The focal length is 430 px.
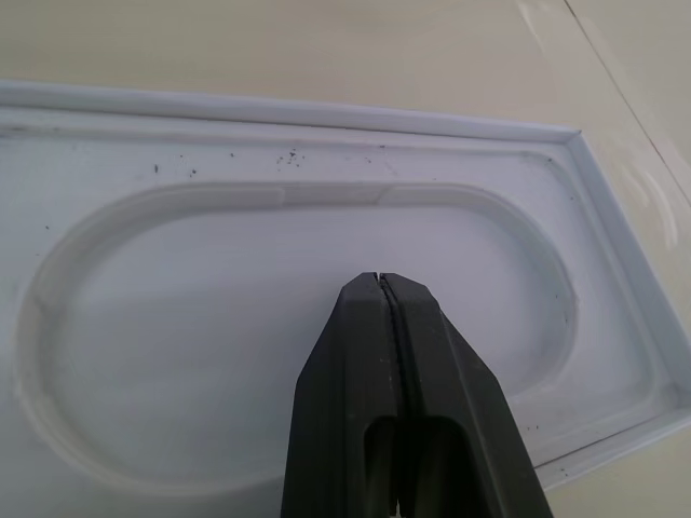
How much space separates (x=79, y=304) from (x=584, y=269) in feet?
0.46

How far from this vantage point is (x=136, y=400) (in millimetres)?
81

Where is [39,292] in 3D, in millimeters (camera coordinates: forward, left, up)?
(80, 57, -7)

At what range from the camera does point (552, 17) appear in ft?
0.74

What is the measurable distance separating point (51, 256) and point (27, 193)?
0.01m

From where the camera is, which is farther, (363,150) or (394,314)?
(363,150)

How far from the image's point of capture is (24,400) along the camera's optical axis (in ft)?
0.24

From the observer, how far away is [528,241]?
132 millimetres

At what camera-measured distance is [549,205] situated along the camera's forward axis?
0.464 ft

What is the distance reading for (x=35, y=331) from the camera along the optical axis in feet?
0.26

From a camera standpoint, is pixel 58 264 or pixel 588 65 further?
pixel 588 65

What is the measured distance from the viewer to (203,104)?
100 mm

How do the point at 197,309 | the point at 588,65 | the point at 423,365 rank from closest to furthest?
the point at 423,365
the point at 197,309
the point at 588,65

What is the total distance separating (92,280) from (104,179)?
0.02 metres

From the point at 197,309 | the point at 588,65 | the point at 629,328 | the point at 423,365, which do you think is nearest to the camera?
the point at 423,365

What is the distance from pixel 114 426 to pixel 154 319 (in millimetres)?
21

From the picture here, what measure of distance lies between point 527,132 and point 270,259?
0.10 m

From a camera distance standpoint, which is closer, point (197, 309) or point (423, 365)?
point (423, 365)

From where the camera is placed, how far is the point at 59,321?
0.268 feet

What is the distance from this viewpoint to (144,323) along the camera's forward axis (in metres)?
0.09

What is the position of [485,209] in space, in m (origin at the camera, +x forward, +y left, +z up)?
(0.132, -0.045, 0.015)

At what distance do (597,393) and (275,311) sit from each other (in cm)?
9.3

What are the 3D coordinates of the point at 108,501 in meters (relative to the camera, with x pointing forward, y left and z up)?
(0.071, 0.039, -0.041)
